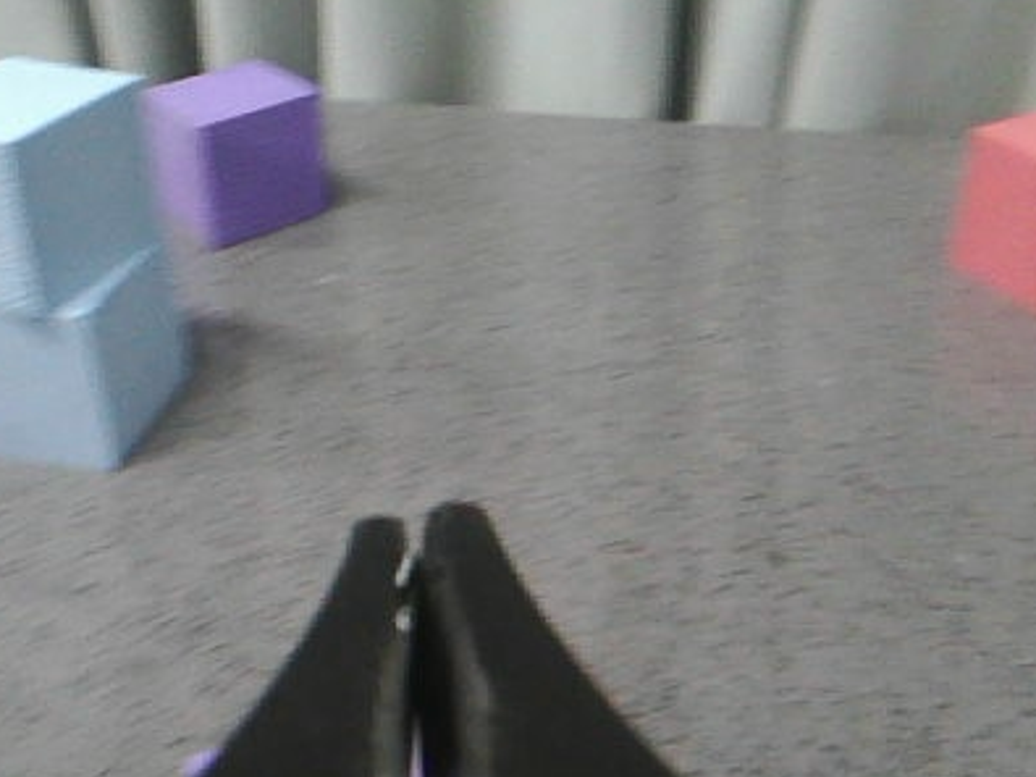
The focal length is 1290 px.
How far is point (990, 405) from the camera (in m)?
0.44
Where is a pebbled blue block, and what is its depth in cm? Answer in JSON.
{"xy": [66, 389], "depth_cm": 42.3}
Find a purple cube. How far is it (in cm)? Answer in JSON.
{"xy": [234, 129], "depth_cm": 55.6}
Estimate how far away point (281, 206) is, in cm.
58.5
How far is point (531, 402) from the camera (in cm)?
45.5
